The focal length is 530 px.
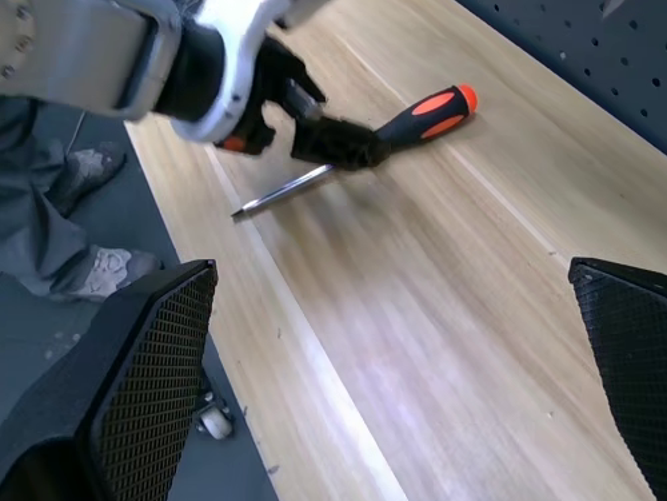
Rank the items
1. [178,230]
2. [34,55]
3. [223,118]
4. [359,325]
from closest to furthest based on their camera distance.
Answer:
1. [34,55]
2. [223,118]
3. [359,325]
4. [178,230]

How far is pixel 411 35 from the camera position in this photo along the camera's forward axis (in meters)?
0.425

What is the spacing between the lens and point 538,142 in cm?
34.4

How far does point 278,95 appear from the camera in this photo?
0.965 ft

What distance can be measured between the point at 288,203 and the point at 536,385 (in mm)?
189

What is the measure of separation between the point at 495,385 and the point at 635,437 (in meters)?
0.195

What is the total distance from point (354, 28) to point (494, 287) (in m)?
0.266

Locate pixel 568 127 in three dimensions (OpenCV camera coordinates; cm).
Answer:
(15.7, -8.2, 34.6)

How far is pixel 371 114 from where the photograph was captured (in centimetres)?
38.6

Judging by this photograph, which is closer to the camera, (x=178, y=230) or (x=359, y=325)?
(x=359, y=325)

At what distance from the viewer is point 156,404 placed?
7.4 cm

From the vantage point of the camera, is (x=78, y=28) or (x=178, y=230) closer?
(x=78, y=28)

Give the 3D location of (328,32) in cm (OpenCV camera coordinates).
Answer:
(-0.4, -18.8, 44.7)

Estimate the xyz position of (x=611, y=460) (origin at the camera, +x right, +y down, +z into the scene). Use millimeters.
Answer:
(128, 96, 244)

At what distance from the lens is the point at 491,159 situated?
1.128 feet

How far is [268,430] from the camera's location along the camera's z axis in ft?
0.929

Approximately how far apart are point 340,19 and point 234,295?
0.270 meters

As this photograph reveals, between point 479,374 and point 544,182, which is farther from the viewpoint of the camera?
point 544,182

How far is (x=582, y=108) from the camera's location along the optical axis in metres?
0.352

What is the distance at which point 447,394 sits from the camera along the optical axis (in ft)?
0.896

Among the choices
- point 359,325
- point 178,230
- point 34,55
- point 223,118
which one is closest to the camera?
point 34,55

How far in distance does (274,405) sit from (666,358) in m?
0.239

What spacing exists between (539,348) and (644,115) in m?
0.173
